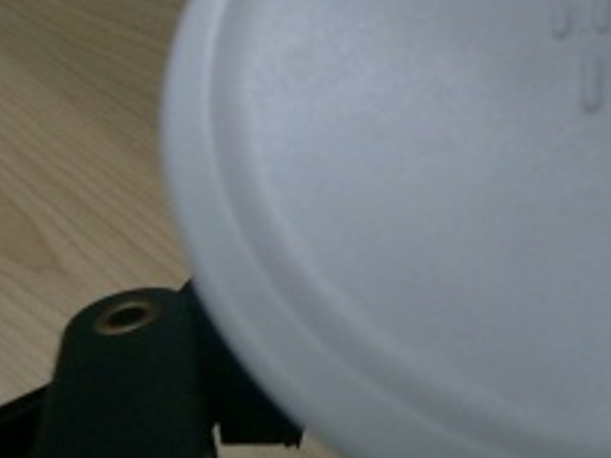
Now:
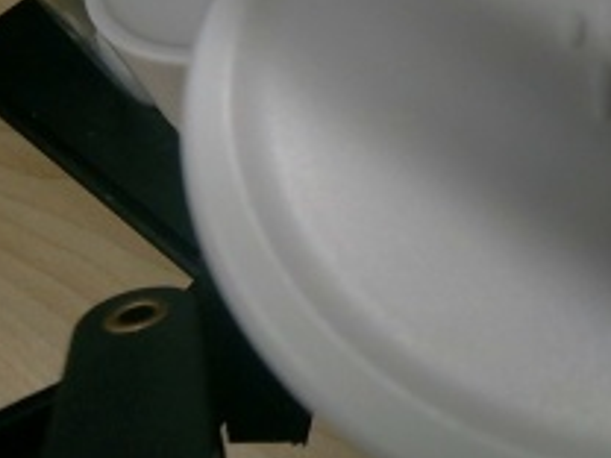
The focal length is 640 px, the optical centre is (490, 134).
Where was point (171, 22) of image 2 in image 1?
out of view
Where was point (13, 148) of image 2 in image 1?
out of view
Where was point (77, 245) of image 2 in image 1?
out of view
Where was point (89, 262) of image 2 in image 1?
out of view
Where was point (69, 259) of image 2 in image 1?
out of view
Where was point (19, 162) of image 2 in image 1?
out of view
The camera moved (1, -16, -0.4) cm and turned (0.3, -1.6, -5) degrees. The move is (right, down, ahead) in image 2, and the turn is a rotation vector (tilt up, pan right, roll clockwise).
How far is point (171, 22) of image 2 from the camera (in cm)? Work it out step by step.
In image 1: out of view, so can't triangulate
Estimated depth ≈ 13.4 cm
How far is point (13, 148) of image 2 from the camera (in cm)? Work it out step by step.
In image 1: out of view, so can't triangulate
Estimated depth ≈ 28.2 cm
